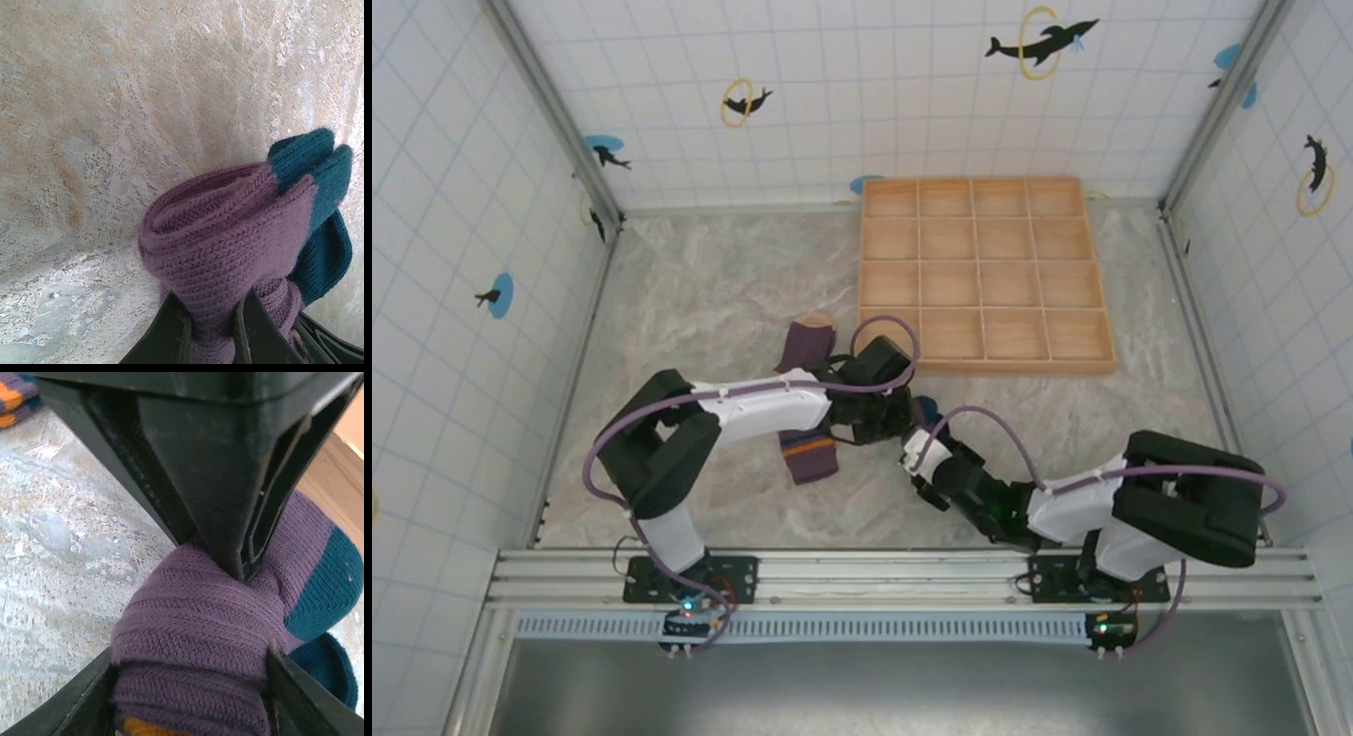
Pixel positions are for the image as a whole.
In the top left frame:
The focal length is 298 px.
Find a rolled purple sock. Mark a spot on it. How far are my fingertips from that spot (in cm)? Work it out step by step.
Where the fingertips would meet: at (211, 285), depth: about 9.6 cm
Rolled purple sock: at (223, 235), depth: about 6.4 cm
Forward = object depth - fingertip depth = 6.4 - 9.6 = -3.2 cm
Right of the fingertips: about 0.2 cm
Down from the fingertips: about -2.2 cm
Distance = sqrt(forward^2 + right^2 + down^2) = sqrt((-3.2)^2 + 0.2^2 + (-2.2)^2) = 3.9 cm
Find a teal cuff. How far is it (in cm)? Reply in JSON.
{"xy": [314, 174], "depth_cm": 7.5}
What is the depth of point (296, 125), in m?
0.136
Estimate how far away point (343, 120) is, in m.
0.150
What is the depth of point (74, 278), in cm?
10.6
